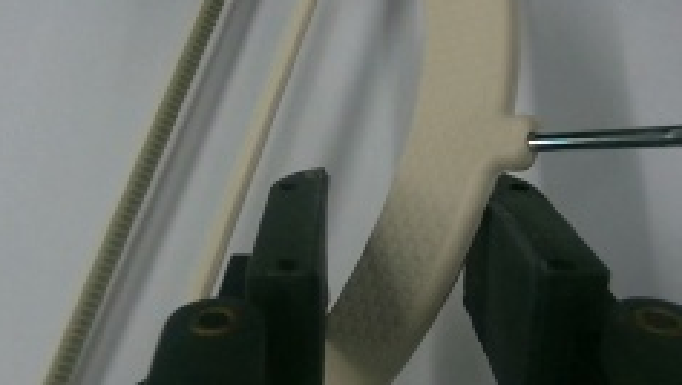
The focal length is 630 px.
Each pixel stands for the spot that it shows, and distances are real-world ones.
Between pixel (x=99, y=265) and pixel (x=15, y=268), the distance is 4 cm.
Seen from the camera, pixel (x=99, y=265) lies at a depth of 19 cm.
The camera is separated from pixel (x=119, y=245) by 19 cm.
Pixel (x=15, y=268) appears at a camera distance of 21 cm.
